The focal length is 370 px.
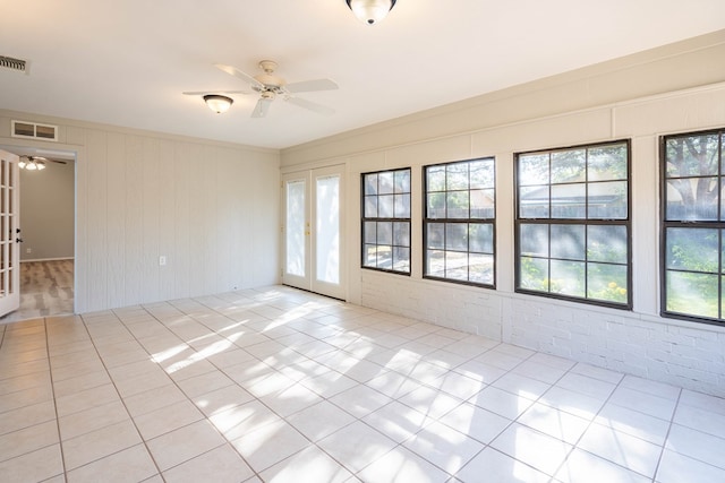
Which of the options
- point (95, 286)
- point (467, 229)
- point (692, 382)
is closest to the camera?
point (692, 382)

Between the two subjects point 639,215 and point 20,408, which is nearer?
point 20,408

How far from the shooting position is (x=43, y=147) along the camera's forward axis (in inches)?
188

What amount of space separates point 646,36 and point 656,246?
1588 millimetres

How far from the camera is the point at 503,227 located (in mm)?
3840

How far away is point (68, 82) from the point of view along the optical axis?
3.55 metres

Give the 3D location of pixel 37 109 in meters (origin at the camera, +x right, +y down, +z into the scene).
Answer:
(-3.90, -1.59, 4.41)

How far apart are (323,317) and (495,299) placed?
7.21 ft

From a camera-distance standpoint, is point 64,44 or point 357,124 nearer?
point 64,44

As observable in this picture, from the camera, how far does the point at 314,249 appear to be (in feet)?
20.9

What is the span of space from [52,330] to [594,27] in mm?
6059

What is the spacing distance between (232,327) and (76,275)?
2.46 metres

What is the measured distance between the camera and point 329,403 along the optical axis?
261 centimetres

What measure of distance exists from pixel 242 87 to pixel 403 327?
10.4ft

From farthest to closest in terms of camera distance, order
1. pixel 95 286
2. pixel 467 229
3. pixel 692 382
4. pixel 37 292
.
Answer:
pixel 37 292 > pixel 95 286 > pixel 467 229 > pixel 692 382

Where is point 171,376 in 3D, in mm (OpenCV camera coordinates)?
(-1593, 1125, 3061)

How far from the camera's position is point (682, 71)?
2809mm

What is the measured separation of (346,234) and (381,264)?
808 millimetres

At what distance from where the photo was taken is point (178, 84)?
3602 millimetres

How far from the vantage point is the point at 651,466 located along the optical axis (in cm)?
197

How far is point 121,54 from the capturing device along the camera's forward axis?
298 cm

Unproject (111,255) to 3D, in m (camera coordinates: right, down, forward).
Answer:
(-3.59, 0.19, 5.25)

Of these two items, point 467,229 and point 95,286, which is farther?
point 95,286
